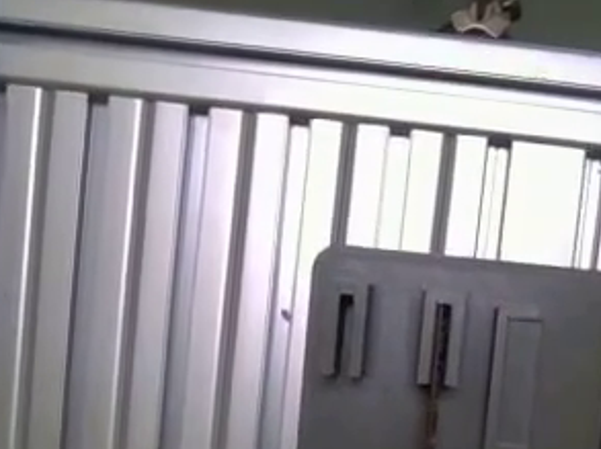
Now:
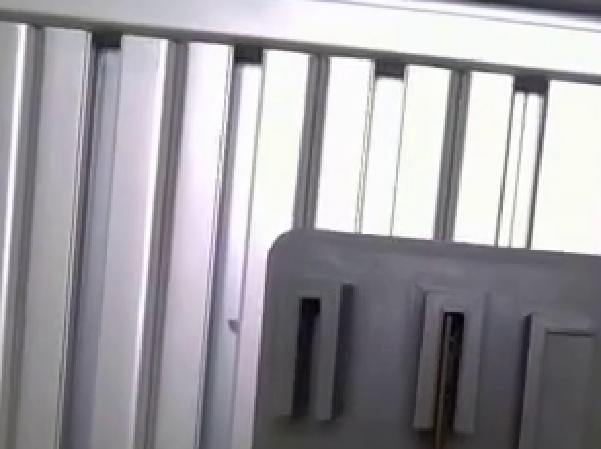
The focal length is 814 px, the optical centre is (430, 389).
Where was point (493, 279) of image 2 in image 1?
[472, 281]
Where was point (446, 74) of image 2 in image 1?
[439, 136]
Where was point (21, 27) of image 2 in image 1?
[138, 102]
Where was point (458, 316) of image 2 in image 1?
[447, 307]
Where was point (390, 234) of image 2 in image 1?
[400, 250]
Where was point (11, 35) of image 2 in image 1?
[130, 108]
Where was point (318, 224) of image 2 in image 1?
[348, 242]
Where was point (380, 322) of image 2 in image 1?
[393, 311]
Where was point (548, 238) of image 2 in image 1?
[512, 252]
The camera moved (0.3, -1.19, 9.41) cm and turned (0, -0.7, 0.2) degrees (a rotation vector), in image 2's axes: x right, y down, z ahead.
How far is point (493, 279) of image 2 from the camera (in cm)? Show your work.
Match in image 1: (472, 281)
Lens distortion: small
With the camera's turn undone = (472, 281) rotated by (0, 0.7, -0.2) degrees = (482, 281)
Shift in x = 482 - 493 = -11 px
Pixels from centre = 482 - 430 = 52 px
Depth = (focal length * move right - pixels from centre * move ahead) / shift = (814 * 0.3 - 52 * 9.41) / (-11) = (244.2 - 489.32) / (-11) = -245.12 / (-11) = 22.3 cm
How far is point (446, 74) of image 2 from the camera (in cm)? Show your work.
Match in image 1: (439, 136)
Lens distortion: small
With the camera's turn undone = (439, 136) rotated by (0, 0.7, -0.2) degrees = (448, 136)
Shift in y = 136 - 74 = 62 px
Pixels from centre = 136 - 389 = -253 px
Depth = (focal length * move down - pixels from centre * move ahead) / shift = (814 * (-1.19) - (-253) * 9.41) / 62 = (-968.66 - (-2380.73)) / 62 = 1412.07 / 62 = 22.8 cm
